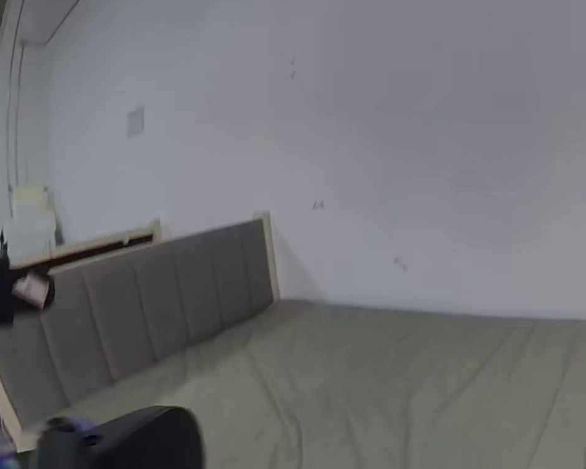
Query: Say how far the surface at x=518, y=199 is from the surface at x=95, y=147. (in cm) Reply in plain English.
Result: It's about 296.8 centimeters.
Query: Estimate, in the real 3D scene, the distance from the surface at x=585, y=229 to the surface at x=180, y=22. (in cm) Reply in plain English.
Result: I get 223.6 centimeters.
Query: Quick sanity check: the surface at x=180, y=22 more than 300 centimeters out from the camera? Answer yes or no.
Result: No.
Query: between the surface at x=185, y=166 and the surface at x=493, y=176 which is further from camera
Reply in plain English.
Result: The surface at x=185, y=166 lies farther out.
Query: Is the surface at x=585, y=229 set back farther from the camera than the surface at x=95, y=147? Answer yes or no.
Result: No.
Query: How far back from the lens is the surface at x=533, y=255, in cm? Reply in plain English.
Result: It's about 93.7 centimeters away.
